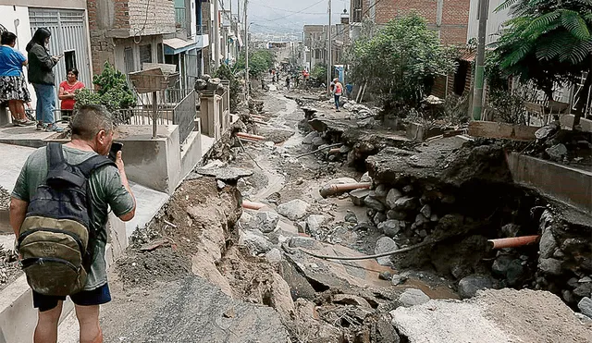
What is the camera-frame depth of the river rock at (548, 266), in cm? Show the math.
Opposite edges: (537, 266), (562, 266)
Real span parallel to the image plane ≈ 40.9 cm
Span in the image = 562 - 537 = 25 px
Focal length ≈ 520 px
Depth = focal length * real span / span in the image = 520 * 40.9 / 25 = 850.7 cm
